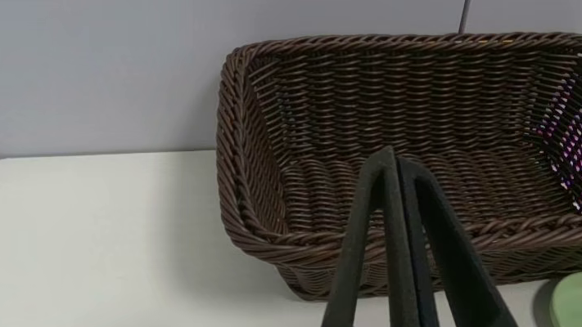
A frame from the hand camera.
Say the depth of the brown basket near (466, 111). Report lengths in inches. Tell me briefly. About 17.0 inches.
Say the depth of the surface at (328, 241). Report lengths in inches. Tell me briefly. About 10.5 inches.
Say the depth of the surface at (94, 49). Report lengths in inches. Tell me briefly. About 16.2 inches.
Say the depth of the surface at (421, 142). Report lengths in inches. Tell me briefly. About 17.5 inches.
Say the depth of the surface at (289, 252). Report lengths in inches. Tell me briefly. About 10.3 inches.
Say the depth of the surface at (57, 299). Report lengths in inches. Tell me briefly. About 14.4 inches.
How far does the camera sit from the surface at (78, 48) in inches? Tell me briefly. 16.1 inches from the camera.
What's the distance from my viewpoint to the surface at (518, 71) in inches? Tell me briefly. 16.3 inches or so.
